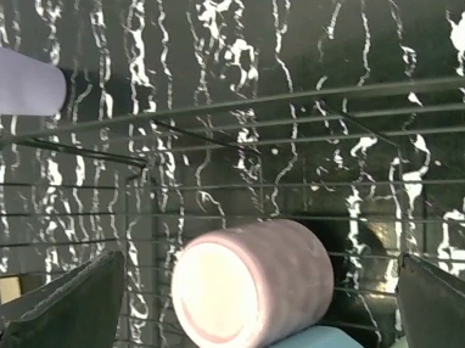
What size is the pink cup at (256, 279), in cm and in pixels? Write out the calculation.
Actual size ≈ 11.5 cm
Edges: (177, 316), (324, 249)
Apparent size = √((324 − 177)² + (316 − 249)²) = 162 px
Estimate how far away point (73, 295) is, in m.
0.11
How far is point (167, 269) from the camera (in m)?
0.48
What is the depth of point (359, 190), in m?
0.37
